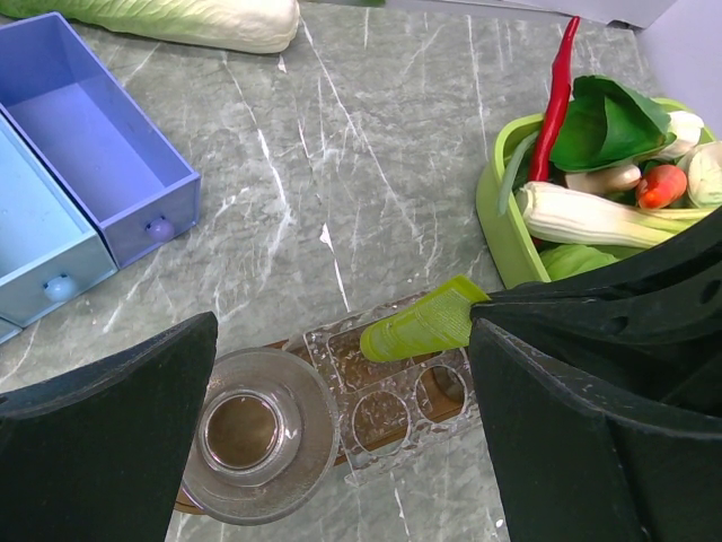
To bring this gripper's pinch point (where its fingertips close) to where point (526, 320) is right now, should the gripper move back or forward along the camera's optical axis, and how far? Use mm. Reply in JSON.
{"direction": "forward", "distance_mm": 31}

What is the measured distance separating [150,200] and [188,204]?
4.5cm

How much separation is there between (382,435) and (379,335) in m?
0.06

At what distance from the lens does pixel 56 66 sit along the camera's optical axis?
35.2 centimetres

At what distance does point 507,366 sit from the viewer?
0.11m

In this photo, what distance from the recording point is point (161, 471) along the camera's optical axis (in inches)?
4.31

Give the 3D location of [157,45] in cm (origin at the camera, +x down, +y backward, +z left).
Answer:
(-21.9, -42.0, 19.4)

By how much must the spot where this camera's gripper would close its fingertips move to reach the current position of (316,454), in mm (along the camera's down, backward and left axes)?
(79, -86, 17)

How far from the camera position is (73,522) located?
78 millimetres

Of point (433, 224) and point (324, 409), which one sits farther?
point (433, 224)

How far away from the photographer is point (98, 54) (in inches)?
15.68

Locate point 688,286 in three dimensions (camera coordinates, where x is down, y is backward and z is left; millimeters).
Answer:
(3, -121, -91)

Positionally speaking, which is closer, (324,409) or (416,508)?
(324,409)

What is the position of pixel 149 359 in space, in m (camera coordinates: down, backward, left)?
(0.020, -0.103, 0.049)

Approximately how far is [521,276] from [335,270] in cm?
17.3

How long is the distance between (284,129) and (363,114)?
0.09 meters

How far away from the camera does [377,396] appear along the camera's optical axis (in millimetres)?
271

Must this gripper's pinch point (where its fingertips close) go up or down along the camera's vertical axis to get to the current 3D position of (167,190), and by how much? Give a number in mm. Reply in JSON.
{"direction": "up", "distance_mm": 74}

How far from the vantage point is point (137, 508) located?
9.8 centimetres

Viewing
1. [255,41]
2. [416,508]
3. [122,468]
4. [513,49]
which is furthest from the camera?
[513,49]

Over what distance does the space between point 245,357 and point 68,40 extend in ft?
0.96

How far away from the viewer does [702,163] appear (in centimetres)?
49.3

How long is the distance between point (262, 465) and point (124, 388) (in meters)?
0.19

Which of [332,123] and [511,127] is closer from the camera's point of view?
[511,127]

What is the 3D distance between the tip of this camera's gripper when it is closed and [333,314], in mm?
244

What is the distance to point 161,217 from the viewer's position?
323mm

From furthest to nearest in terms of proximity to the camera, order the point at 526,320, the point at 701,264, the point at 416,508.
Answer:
the point at 416,508 > the point at 526,320 > the point at 701,264
